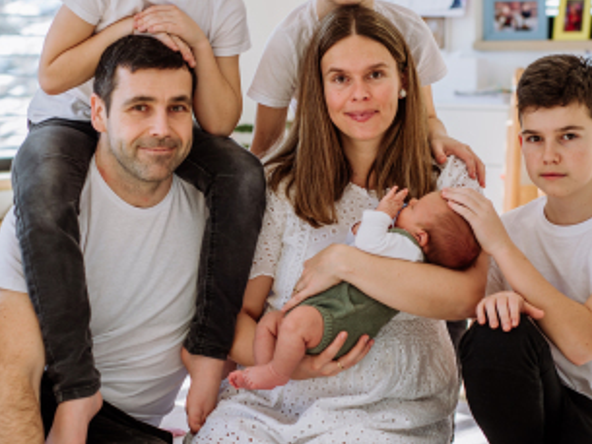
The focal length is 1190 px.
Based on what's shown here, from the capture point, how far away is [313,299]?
1891 mm

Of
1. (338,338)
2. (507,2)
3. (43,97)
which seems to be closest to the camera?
(338,338)

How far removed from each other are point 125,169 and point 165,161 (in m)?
0.09

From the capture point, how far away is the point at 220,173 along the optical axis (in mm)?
2017

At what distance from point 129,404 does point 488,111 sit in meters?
2.98

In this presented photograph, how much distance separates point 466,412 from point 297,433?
3.49 ft

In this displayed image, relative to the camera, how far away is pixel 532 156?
1969 millimetres

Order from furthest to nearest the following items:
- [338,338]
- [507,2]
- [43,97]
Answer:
1. [507,2]
2. [43,97]
3. [338,338]

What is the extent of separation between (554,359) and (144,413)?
697 mm

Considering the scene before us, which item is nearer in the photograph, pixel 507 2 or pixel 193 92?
pixel 193 92

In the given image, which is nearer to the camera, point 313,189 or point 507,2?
point 313,189

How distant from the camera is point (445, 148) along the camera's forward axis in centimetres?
216

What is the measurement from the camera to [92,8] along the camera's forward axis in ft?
7.18

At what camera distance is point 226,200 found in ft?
6.53

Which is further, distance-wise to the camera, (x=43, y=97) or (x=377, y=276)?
(x=43, y=97)

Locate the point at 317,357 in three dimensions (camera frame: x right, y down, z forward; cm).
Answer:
(3, 21, 188)

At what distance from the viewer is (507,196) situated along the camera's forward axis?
14.4 feet

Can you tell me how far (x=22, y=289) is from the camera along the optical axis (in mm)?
1883

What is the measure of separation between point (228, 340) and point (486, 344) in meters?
0.43

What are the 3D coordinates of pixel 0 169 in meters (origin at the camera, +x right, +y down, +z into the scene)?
(-1.13, -0.20, 4.56)

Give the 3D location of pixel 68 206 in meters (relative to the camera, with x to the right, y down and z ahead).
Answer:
(-0.36, -0.02, 1.89)

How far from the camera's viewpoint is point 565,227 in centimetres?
200

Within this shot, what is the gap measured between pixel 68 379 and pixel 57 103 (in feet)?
2.15
